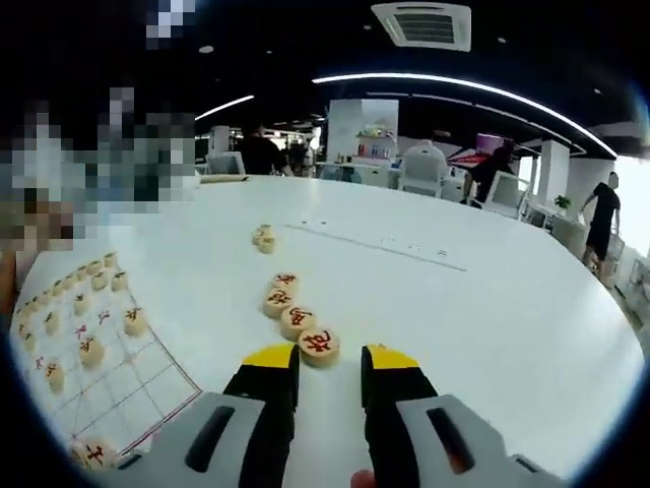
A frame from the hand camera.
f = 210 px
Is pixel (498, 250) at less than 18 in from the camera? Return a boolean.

True

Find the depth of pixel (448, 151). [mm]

4274

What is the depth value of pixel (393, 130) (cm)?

336.4

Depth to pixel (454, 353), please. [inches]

4.9

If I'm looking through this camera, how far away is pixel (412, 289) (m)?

0.203

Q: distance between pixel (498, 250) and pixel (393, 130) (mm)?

3803

